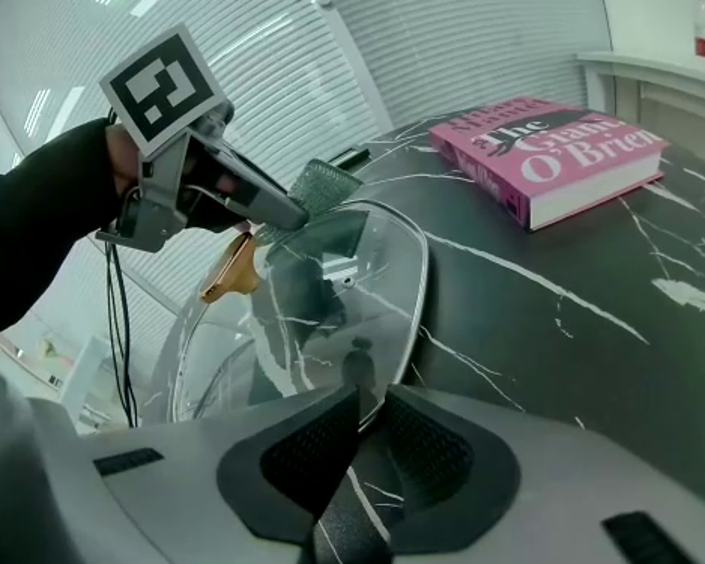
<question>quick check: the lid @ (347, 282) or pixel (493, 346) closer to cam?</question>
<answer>Pixel (493, 346).</answer>
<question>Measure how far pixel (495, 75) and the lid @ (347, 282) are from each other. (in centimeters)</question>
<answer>78 cm.</answer>
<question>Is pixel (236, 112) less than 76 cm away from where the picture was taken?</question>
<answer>Yes.</answer>
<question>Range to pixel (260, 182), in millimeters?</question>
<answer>166 mm.</answer>
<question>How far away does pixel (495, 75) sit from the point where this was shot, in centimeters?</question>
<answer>44 cm.</answer>
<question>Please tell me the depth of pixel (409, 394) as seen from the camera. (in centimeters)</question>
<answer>10 cm.</answer>
